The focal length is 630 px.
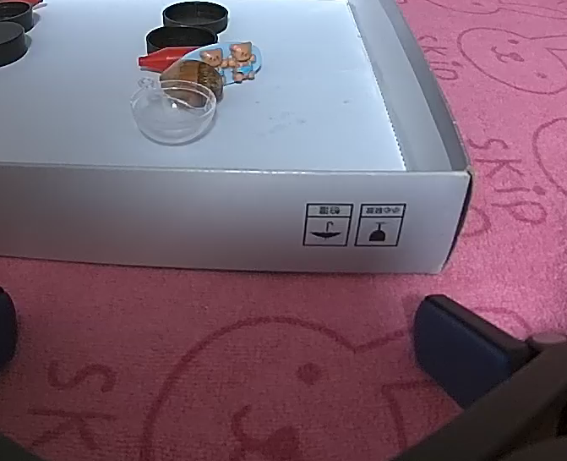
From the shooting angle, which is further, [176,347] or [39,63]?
[39,63]

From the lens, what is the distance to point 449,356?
0.423 feet

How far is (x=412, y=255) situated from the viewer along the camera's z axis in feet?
0.571

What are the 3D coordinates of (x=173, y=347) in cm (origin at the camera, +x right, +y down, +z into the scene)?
(-2.7, 3.0, 15.6)

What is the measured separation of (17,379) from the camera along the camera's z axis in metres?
0.142

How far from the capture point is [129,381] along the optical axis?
0.481 ft

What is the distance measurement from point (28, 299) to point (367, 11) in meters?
0.220

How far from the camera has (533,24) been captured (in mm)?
353

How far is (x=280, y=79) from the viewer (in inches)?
10.45

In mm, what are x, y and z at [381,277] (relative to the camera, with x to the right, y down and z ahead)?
(28, 14, 180)

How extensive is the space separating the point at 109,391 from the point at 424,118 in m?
0.130

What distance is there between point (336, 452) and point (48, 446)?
0.065 meters

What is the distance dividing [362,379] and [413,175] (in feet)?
0.172

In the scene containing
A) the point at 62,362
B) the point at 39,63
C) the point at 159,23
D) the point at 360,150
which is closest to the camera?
the point at 62,362

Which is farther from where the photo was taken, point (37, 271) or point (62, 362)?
point (37, 271)

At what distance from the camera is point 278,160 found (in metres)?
0.219

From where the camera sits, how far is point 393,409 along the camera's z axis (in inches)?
5.80
